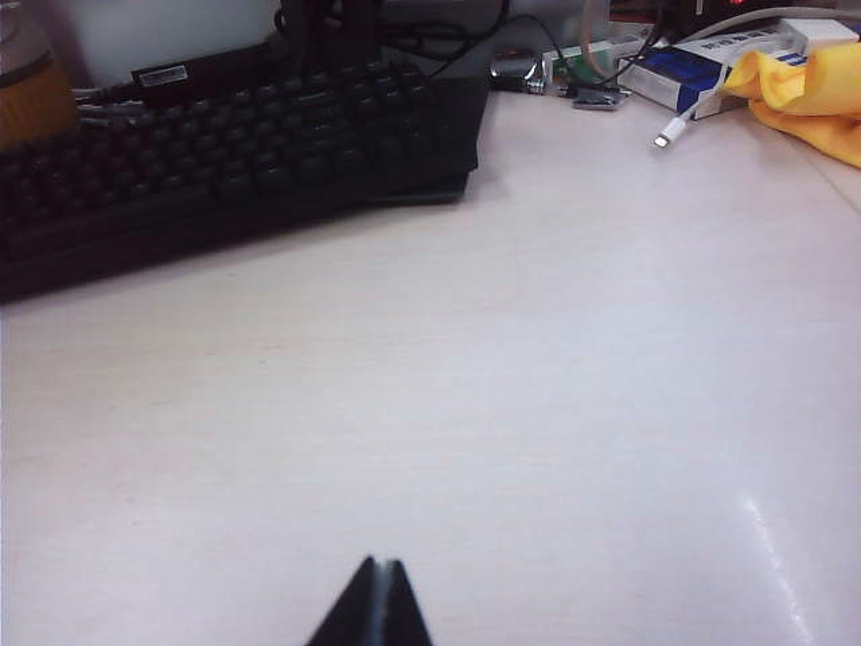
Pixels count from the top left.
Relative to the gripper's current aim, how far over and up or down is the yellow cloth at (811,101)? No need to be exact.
25 centimeters to the right and 1 centimeter up, roughly.

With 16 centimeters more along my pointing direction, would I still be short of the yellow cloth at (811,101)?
yes

